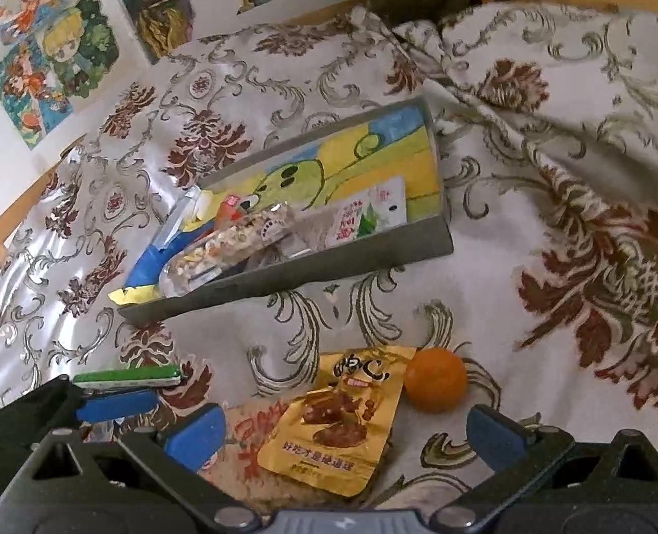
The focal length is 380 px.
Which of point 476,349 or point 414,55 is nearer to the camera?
point 476,349

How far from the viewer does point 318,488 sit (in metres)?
0.16

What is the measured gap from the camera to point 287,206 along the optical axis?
1.150 ft

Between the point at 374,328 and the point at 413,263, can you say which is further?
the point at 413,263

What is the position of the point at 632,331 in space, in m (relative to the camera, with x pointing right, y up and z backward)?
(0.157, -0.028, -0.148)

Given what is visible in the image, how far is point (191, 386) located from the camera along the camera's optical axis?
11.21 inches

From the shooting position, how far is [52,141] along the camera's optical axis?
1020mm

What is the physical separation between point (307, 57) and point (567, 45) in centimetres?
44.6

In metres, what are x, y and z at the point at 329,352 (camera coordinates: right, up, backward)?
(0.000, -0.056, -0.246)

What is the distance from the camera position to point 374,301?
0.820ft

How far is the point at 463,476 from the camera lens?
143 millimetres

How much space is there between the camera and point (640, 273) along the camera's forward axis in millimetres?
155

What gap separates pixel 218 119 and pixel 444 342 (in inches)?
22.51

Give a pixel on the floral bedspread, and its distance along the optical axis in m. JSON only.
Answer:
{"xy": [597, 217], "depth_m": 0.191}

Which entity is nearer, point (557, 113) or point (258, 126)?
point (557, 113)

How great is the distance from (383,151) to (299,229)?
0.14 m

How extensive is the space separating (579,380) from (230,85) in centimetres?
70.0

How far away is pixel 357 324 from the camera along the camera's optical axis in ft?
0.81
